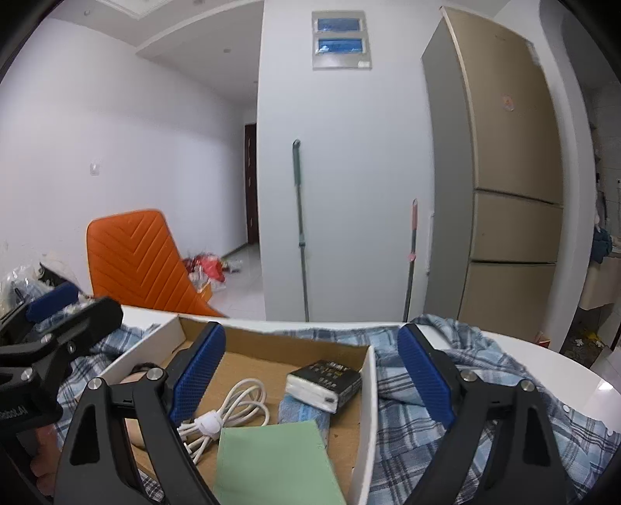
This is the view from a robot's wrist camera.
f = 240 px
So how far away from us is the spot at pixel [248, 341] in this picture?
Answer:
0.25 m, roughly.
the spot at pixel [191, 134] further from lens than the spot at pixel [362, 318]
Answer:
yep
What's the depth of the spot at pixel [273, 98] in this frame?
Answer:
1.09 m or so.
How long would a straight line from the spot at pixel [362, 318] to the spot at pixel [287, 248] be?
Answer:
About 0.60 m.
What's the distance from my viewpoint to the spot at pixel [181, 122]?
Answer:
2.06 m, roughly.
